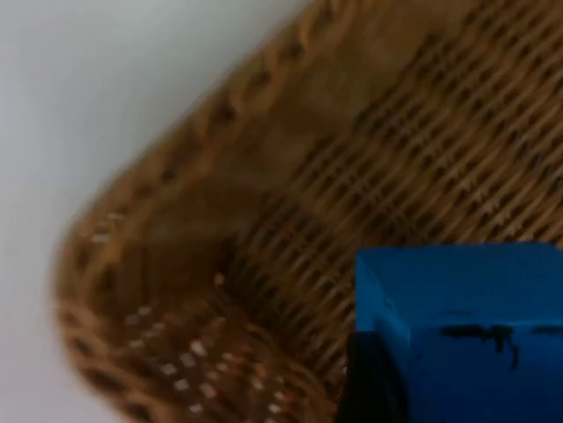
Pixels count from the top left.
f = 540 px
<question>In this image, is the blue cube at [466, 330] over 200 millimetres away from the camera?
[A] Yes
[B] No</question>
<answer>[B]</answer>
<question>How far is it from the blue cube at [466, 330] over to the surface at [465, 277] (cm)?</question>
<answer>2.3 centimetres</answer>
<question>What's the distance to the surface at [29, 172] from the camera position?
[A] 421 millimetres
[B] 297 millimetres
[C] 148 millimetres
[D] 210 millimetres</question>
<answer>[D]</answer>
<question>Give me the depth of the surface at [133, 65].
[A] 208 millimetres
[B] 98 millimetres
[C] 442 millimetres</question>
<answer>[A]</answer>
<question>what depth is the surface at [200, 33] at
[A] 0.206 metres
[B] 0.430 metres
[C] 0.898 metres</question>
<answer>[A]</answer>
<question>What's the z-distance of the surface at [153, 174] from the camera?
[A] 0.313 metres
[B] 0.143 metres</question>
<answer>[B]</answer>
